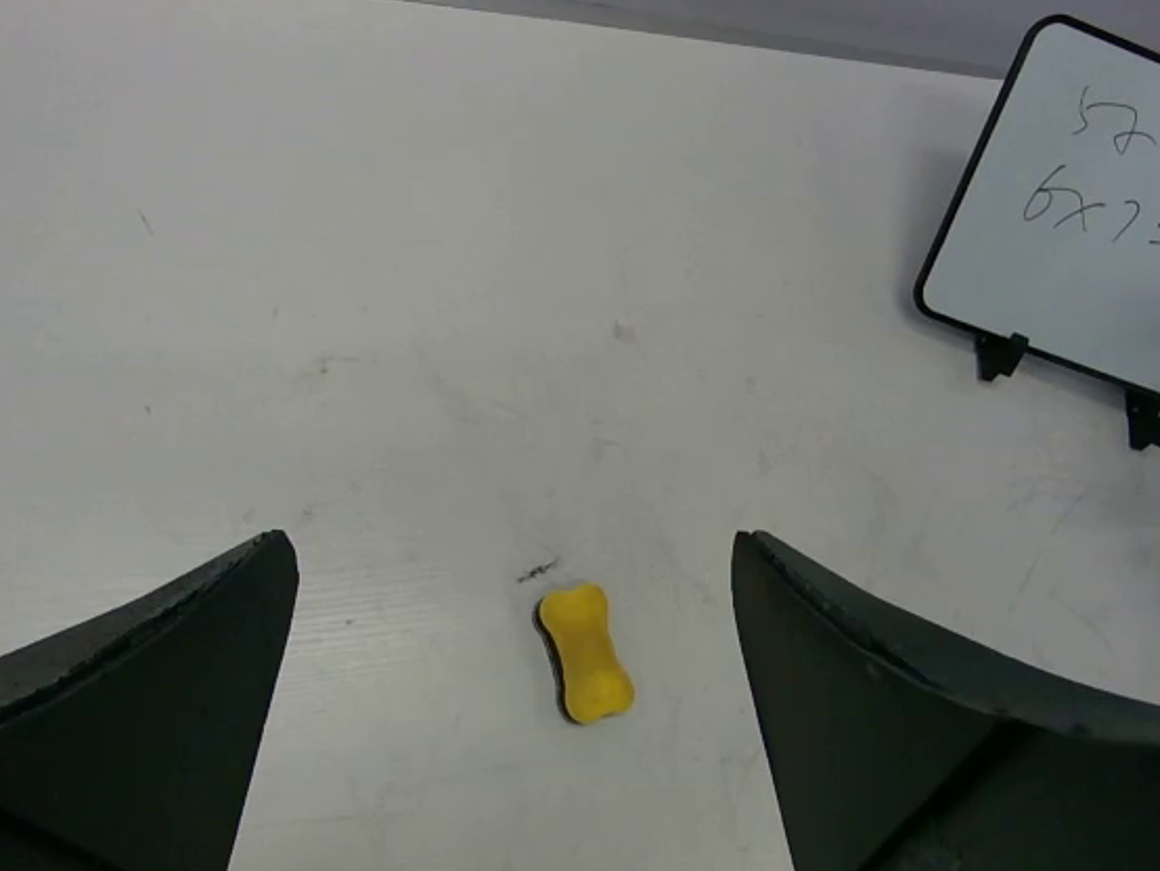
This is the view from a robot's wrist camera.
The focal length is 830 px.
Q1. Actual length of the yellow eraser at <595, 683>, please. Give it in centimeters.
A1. 7.0 centimetres

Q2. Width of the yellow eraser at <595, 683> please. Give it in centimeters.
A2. 3.2 centimetres

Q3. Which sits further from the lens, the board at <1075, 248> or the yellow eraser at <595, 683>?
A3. the board

